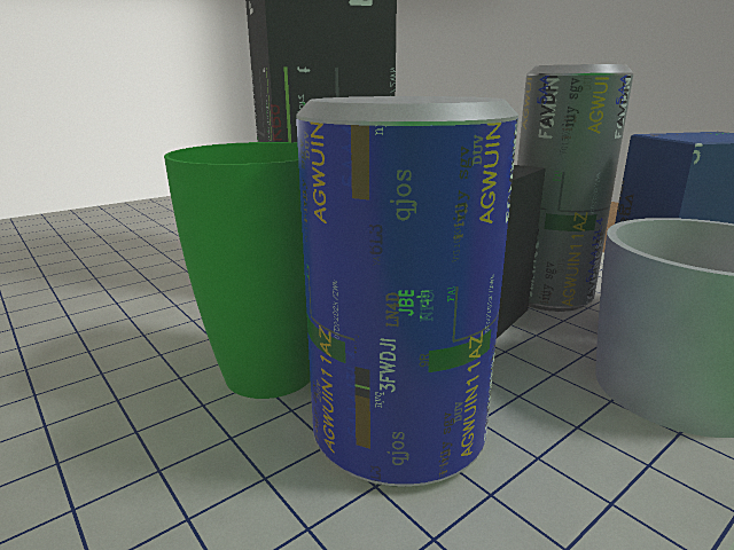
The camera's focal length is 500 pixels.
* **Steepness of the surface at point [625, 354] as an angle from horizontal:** 85 degrees
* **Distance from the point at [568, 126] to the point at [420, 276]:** 16.5 centimeters
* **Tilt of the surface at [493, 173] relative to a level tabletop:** 90 degrees
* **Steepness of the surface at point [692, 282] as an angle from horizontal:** 88 degrees
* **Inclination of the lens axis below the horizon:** 21 degrees
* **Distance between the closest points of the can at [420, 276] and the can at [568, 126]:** 10.4 centimeters
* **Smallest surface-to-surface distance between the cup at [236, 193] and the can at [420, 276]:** 0.6 centimeters
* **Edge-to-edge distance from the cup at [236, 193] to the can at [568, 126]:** 12.2 centimeters
